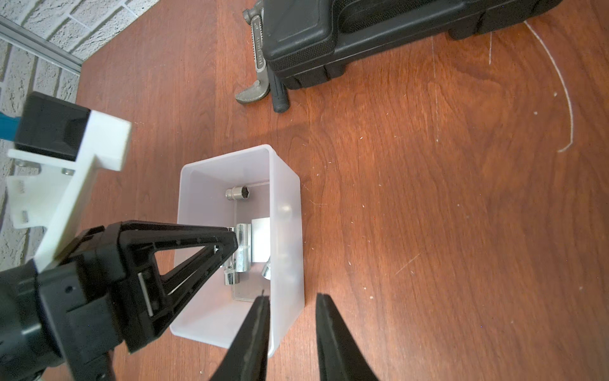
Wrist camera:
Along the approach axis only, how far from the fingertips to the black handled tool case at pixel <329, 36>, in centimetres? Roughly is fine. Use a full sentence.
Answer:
In the gripper's forward direction, the gap from the tips to the black handled tool case at pixel <329, 36> measures 16 centimetres.
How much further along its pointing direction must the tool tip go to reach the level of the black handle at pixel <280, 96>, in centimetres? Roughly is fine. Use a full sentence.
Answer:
To be level with the black handle at pixel <280, 96>, the gripper must still advance 21 centimetres.
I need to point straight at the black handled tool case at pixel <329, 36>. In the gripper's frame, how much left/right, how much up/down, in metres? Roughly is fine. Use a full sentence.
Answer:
It's 0.03 metres right and 0.11 metres up in the gripper's frame.
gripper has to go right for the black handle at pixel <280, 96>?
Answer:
nope
